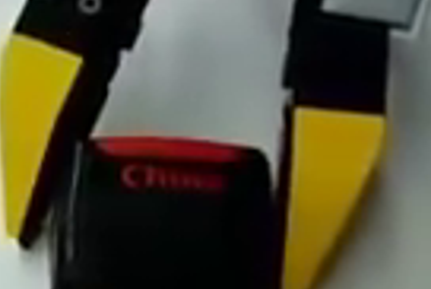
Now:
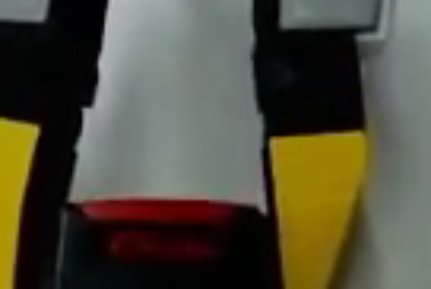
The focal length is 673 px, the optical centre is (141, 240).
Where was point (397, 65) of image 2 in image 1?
out of view
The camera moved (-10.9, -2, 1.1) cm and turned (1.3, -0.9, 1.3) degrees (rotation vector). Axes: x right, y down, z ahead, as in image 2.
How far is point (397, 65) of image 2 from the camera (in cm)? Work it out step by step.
Match in image 1: out of view, so can't triangulate
Estimated depth ≈ 22.8 cm
